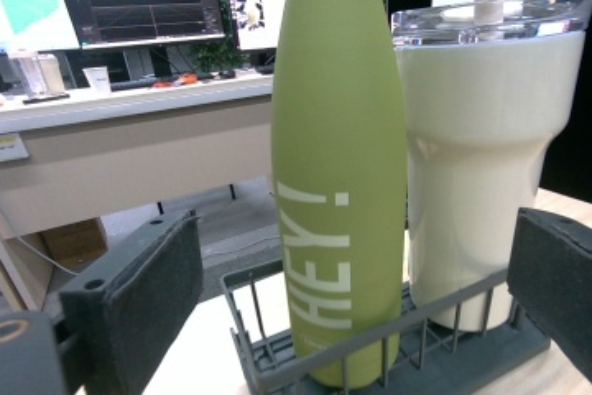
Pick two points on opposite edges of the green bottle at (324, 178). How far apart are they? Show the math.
Actual size ≈ 6.6 cm
Opposite edges: (272, 178), (406, 178)
Size in pixels = 406 - 272 = 134 px
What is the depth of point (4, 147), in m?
1.111
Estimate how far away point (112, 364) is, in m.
0.063
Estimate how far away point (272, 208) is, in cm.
205.1
